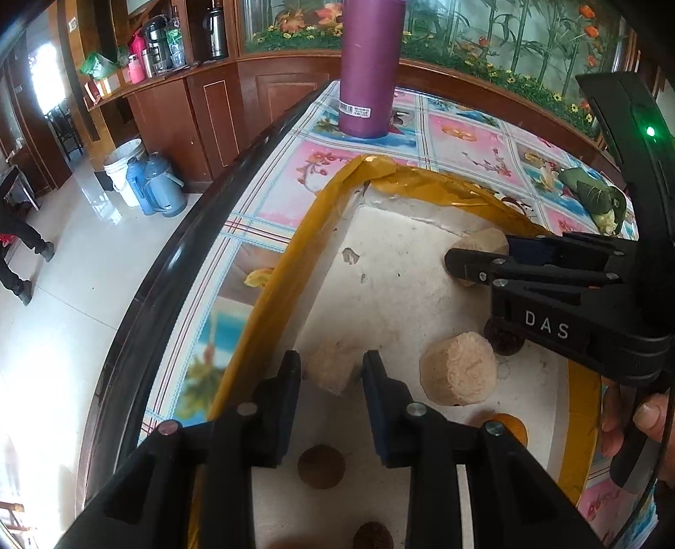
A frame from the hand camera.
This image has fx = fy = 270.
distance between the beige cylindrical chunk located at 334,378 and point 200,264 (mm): 119
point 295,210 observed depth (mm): 197
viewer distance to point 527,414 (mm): 117
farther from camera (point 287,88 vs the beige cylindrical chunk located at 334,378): point 287,88
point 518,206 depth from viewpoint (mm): 230
